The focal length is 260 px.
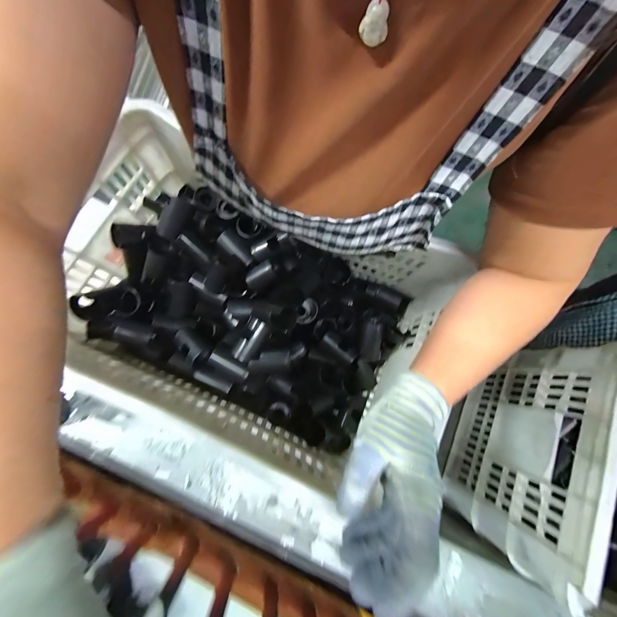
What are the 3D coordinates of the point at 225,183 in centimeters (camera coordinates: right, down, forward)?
(-7.7, -11.6, 24.6)

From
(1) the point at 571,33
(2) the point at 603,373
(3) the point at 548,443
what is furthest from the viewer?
(3) the point at 548,443

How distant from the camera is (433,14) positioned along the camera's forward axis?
0.132 meters

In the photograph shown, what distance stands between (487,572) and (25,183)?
0.638m

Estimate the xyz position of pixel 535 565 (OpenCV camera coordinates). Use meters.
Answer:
(0.288, 0.326, 0.334)

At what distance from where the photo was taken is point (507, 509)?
39.7 cm

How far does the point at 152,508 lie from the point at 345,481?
0.261 m

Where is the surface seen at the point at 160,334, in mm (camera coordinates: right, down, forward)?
(-244, 42, 432)

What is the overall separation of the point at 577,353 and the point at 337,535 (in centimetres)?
43.6

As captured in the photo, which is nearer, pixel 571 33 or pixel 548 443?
pixel 571 33

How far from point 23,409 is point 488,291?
377 mm

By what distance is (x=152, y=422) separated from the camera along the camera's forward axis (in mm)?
365

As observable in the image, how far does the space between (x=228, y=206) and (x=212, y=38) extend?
279 millimetres

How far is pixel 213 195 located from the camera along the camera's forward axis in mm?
441

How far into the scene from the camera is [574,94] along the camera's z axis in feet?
0.518

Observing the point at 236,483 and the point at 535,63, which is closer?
the point at 535,63

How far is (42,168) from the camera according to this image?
16.2 centimetres

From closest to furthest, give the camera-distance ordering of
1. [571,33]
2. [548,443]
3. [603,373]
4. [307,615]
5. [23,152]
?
[571,33], [23,152], [307,615], [603,373], [548,443]

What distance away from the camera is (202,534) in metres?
0.321

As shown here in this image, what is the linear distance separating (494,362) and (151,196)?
544 millimetres

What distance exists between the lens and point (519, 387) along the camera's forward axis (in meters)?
0.470

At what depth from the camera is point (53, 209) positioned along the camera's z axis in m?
0.175

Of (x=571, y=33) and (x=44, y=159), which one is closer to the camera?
(x=571, y=33)
